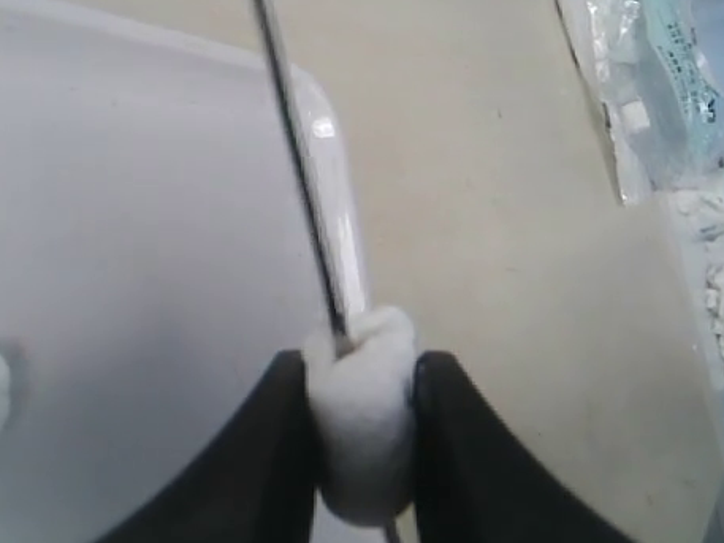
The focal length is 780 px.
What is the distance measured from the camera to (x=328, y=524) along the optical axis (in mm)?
296

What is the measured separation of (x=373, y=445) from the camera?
10.7cm

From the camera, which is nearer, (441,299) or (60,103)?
(60,103)

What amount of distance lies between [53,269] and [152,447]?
6.0 cm

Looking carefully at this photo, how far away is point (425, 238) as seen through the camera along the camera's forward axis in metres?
0.395

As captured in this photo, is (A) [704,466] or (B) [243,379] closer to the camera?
(B) [243,379]

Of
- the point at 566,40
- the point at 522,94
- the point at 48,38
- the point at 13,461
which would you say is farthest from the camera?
the point at 566,40

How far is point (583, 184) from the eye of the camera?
61.2 cm

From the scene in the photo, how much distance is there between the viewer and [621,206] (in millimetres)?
681

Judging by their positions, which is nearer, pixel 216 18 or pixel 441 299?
pixel 216 18

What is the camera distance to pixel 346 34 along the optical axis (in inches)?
14.45

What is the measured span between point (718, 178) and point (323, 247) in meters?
0.639

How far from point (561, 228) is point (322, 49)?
271 millimetres

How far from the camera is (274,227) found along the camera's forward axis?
0.296 metres

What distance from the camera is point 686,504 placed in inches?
26.27

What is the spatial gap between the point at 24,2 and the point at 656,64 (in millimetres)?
615

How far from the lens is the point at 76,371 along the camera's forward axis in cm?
21.9

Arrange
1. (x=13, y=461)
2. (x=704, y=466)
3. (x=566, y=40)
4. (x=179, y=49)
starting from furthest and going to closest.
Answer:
(x=704, y=466) > (x=566, y=40) > (x=179, y=49) > (x=13, y=461)

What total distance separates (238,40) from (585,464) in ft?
1.152

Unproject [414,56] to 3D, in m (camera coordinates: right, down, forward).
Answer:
(0.029, -0.118, 0.420)

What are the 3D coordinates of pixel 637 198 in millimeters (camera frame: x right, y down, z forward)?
(239, -64, 677)

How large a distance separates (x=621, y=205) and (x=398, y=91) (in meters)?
0.354

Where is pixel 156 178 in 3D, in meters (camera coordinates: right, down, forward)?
(-0.067, -0.030, 0.252)
